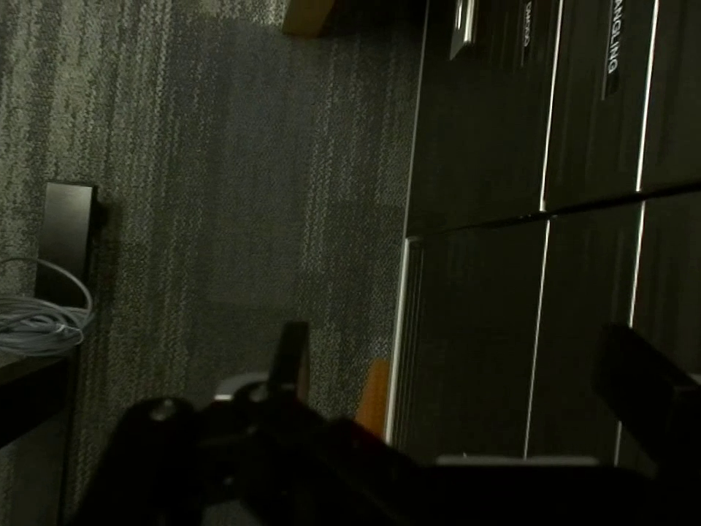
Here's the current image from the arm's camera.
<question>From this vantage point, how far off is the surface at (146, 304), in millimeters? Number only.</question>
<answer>900</answer>
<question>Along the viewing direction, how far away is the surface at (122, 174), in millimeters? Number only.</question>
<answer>892</answer>
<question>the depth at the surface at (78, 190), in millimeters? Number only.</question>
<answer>814</answer>
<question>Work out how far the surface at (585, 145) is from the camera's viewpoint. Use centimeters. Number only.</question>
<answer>29.6</answer>
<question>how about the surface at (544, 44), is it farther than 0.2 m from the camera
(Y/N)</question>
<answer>Y</answer>
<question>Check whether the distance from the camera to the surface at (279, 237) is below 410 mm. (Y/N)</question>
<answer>N</answer>
